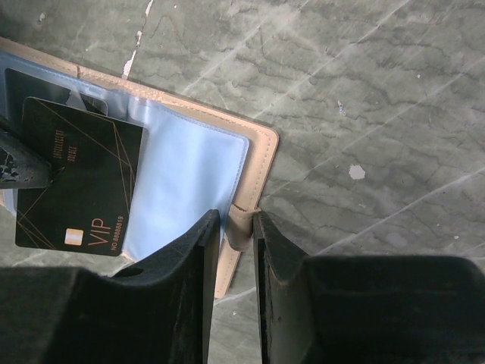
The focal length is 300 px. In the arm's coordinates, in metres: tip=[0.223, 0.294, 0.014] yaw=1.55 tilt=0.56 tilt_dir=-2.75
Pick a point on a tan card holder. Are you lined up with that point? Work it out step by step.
Tan card holder: pixel (263, 138)
Spot straight below the gripper: (241, 213)
Offset right in the image ≈ 0.009 m
Offset up in the image ≈ 0.037 m
Image right, in the arm's axes = (cos(yaw), sin(yaw)) = (cos(1.55), sin(1.55)) = (0.021, 1.000)
Image up, in the arm's axes = (-sin(yaw), cos(yaw)) = (-1.000, 0.021)
Move = offset right · image right + offset up · image up = 0.009 · (0.021, 1.000) + 0.037 · (-1.000, 0.021) = (-0.037, 0.010) m
Goal = tip + move = (0.223, 0.294) + (-0.037, 0.010) = (0.186, 0.304) m
Length of the move = √((-0.037)² + 0.010²) = 0.038 m
Lined up (within 0.02 m)? 0.038 ≥ 0.02, so no
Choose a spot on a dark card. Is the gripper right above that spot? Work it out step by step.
Dark card: pixel (79, 214)
Spot straight below the gripper: (241, 213)
Offset right in the image ≈ -0.087 m
Offset up in the image ≈ -0.006 m
Image right, in the arm's axes = (cos(yaw), sin(yaw)) = (cos(1.55), sin(1.55)) = (0.021, 1.000)
Image up, in the arm's axes = (-sin(yaw), cos(yaw)) = (-1.000, 0.021)
Move = offset right · image right + offset up · image up = -0.087 · (0.021, 1.000) + (-0.006) · (-1.000, 0.021) = (0.004, -0.087) m
Goal = tip + move = (0.223, 0.294) + (0.004, -0.087) = (0.227, 0.207) m
Length of the move = √(0.004² + (-0.087)²) = 0.087 m
Lined up (within 0.02 m)? 0.087 ≥ 0.02, so no
